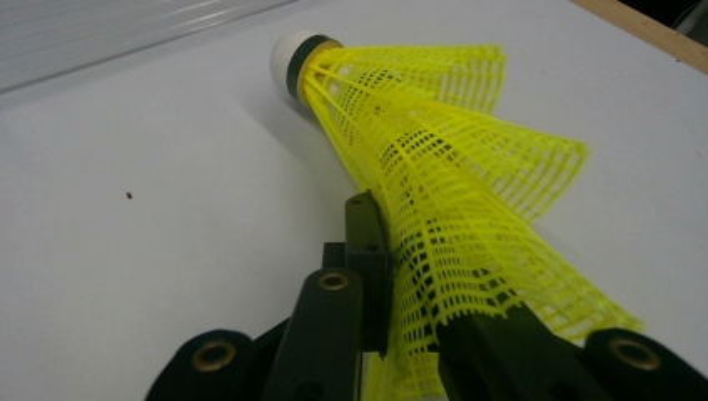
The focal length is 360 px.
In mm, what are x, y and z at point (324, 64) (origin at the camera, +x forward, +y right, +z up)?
(118, -9, 44)

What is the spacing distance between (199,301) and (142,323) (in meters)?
0.015

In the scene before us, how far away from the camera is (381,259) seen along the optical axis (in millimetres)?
76

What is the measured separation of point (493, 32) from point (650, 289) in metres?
0.153

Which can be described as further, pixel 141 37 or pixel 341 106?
pixel 141 37

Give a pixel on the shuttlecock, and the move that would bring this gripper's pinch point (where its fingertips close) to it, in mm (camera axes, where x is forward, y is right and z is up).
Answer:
(434, 159), offset (-25, 11, 16)

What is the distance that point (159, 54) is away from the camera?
158 millimetres

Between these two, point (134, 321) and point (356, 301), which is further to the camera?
point (134, 321)

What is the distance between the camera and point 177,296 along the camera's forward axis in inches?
4.12

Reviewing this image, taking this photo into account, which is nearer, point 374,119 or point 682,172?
point 374,119

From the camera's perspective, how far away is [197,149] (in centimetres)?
13.4

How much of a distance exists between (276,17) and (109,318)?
15.5 centimetres

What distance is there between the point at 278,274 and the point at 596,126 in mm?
166

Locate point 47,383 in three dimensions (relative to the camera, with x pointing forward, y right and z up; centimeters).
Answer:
(8.9, -7.5, -4.5)

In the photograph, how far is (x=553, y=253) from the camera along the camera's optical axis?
0.127m

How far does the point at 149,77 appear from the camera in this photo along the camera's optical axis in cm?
15.0

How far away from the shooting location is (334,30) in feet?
0.611

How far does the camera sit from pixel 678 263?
138 mm
